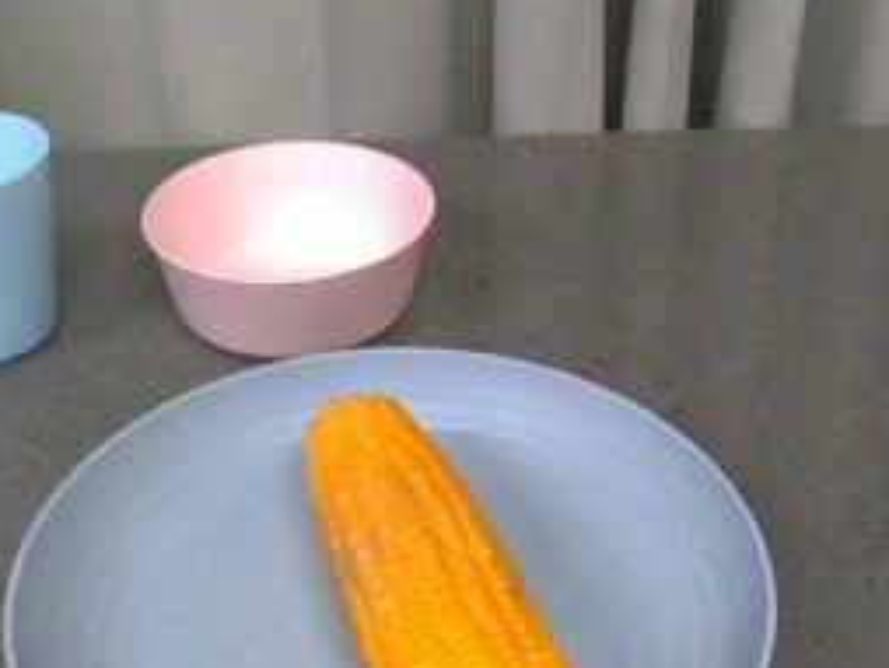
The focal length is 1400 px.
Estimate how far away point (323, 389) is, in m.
0.497
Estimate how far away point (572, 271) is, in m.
0.609
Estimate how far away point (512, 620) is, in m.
0.365
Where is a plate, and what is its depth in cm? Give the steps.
Position in the image: (183, 666)
Edges: (5, 626), (775, 626)
Size in the image = 775 - 5 = 770 px
Actual size ≈ 21.7 cm
Distance = focal length * actual size / size in the image = 1400 * 21.7 / 770 = 39.5 cm
